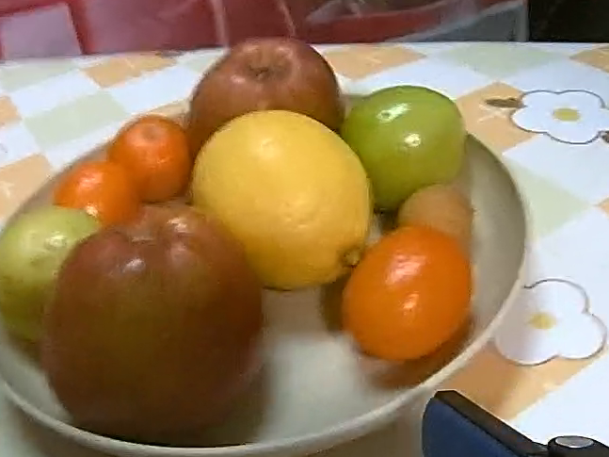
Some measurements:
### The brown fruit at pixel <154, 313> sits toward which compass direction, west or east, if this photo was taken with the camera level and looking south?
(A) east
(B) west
(A)

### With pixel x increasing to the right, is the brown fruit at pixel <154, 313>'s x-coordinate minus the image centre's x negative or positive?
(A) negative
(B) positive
(A)

